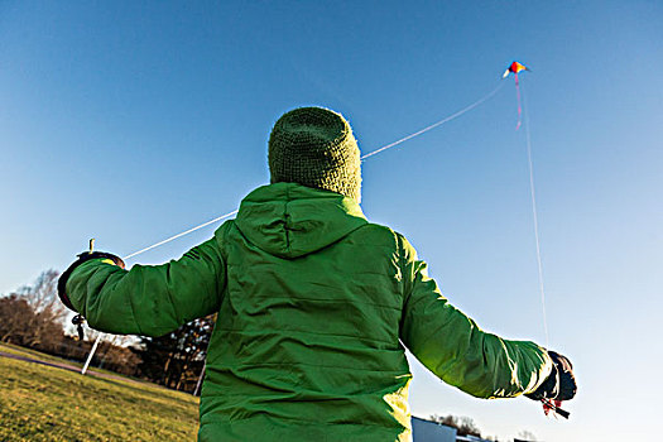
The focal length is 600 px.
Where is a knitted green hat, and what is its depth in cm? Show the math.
Pixel: (316, 152)
Endpoints: (274, 125), (360, 179)
Size in the image = √((360 - 274)² + (179 - 125)²) = 102 px
Actual size ≈ 24.3 cm
Depth = focal length × actual size / size in the image = 600 × 24.3 / 102 = 142.9 cm
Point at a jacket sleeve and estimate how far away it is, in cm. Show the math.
Pixel: (464, 342)
Endpoints: (404, 294), (529, 392)
Size in the image = √((529 - 404)² + (392 - 294)²) = 159 px
Actual size ≈ 33.6 cm
Depth = focal length × actual size / size in the image = 600 × 33.6 / 159 = 126.8 cm
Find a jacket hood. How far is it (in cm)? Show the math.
Pixel: (297, 219)
Endpoints: (235, 220), (365, 217)
Size in the image = √((365 - 235)² + (220 - 217)²) = 130 px
Actual size ≈ 27.5 cm
Depth = focal length × actual size / size in the image = 600 × 27.5 / 130 = 126.9 cm
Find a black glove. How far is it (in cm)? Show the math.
Pixel: (78, 263)
Endpoints: (58, 292), (107, 253)
Size in the image = √((107 - 58)² + (292 - 253)²) = 63 px
Actual size ≈ 14.1 cm
Depth = focal length × actual size / size in the image = 600 × 14.1 / 63 = 134.3 cm
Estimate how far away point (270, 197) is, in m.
1.332
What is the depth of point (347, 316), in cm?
118.0
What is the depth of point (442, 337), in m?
1.251
